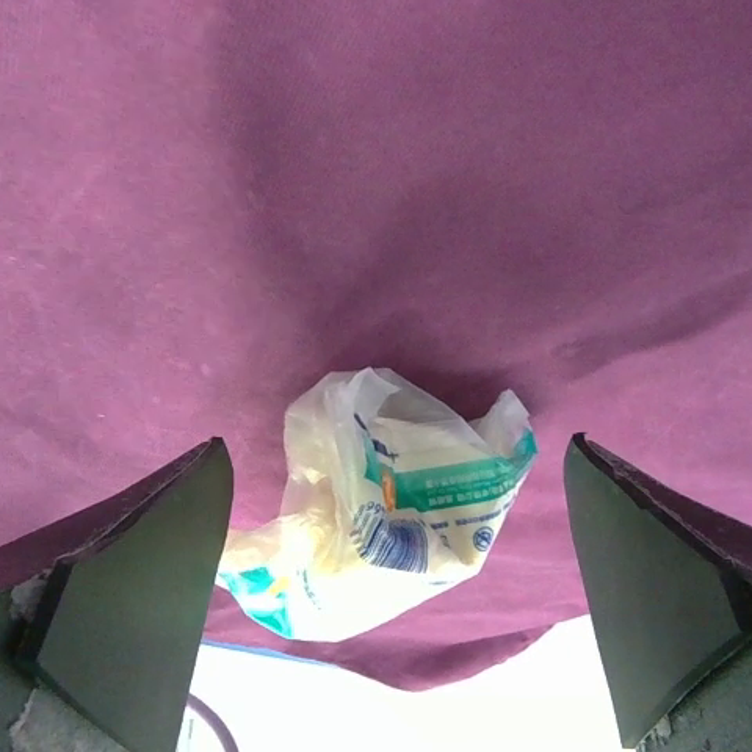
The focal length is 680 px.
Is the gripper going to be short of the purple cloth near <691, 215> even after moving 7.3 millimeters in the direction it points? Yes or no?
yes
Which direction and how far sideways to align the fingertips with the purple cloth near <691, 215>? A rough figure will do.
Measured sideways from the fingers, the position of the purple cloth near <691, 215> is 5 centimeters right.
